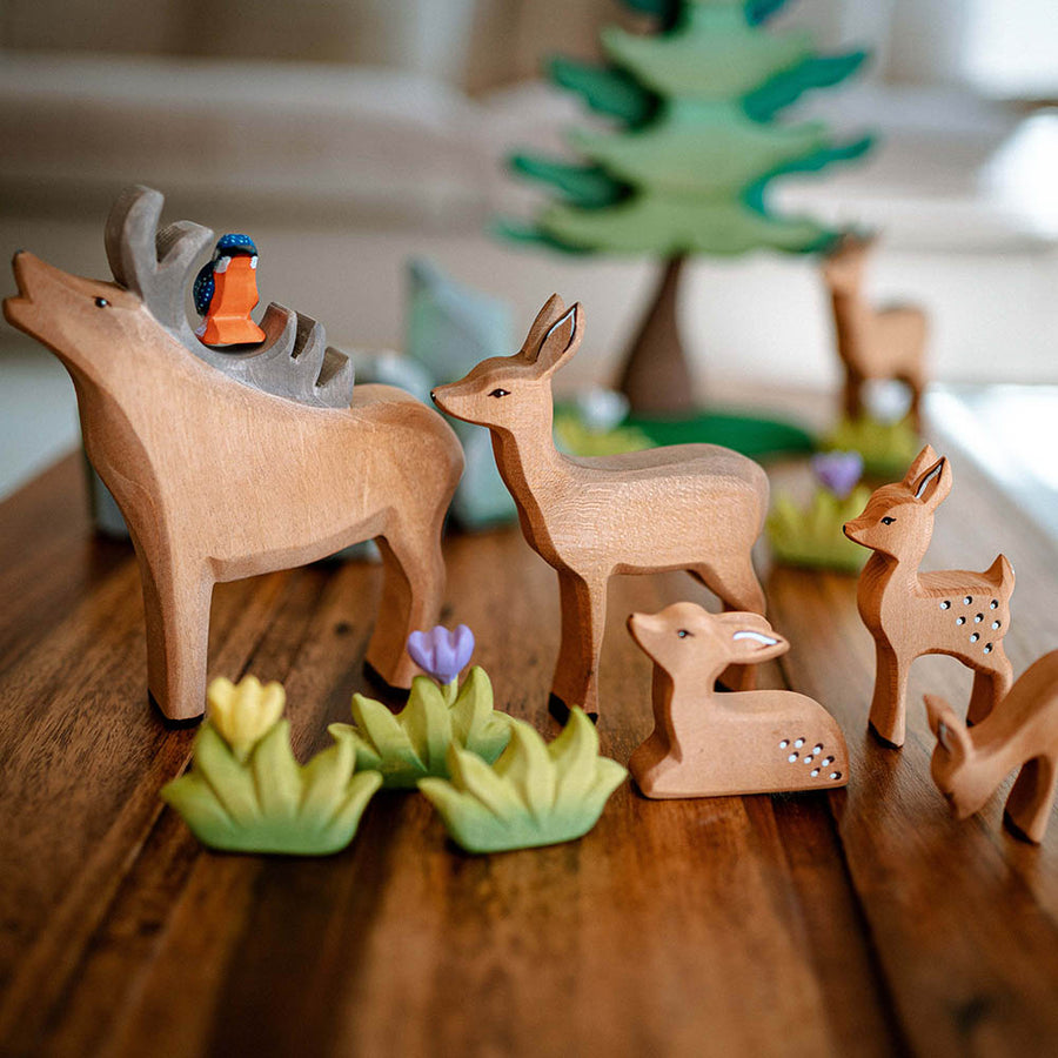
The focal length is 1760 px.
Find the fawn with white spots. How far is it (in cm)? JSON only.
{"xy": [926, 600], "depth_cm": 49.8}
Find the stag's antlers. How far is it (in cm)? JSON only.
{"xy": [165, 301], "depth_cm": 48.1}
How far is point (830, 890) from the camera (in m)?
0.445
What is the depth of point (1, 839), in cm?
45.4
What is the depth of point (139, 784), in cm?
48.3
